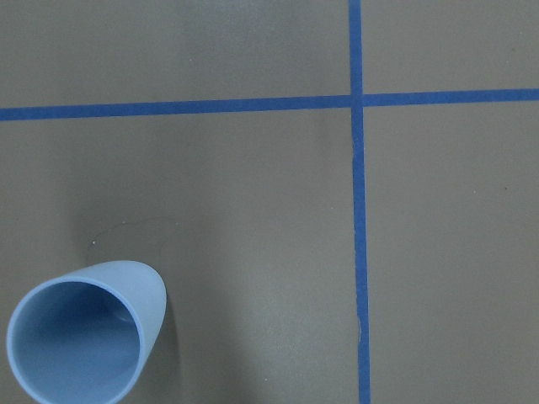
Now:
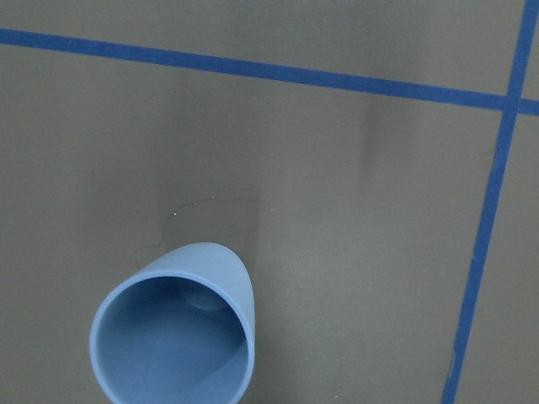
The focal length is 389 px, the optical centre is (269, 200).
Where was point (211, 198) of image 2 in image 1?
[122, 222]
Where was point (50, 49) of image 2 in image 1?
out of view
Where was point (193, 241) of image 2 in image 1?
[112, 263]
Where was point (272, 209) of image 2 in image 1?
[176, 222]
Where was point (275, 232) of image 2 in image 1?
[183, 242]
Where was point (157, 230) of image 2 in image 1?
[78, 259]
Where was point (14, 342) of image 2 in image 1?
out of view
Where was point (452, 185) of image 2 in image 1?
[324, 175]
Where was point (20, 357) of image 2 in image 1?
out of view
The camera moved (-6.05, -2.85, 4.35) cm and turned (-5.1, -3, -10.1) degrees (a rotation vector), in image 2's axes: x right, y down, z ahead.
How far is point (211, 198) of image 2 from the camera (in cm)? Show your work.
Match in image 1: (122, 222)
Lens distortion: small
Without the rotation = (122, 222) rotated by (5.1, 3, 10.1) degrees = (146, 164)
Parallax in x = 146 − 211 = -65 px
Pixels from centre = 146 − 269 = -123 px
Depth = (focal length × move right − pixels from centre × move ahead) / parallax = (389 × (-6.05) − (-123) × 4.35) / (-65) = (-2353.45 − (-535.05)) / (-65) = -1818.4 / (-65) = 28.0 cm
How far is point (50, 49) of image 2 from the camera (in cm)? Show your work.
Match in image 1: out of view, so can't triangulate
Estimated depth ≈ 26.3 cm
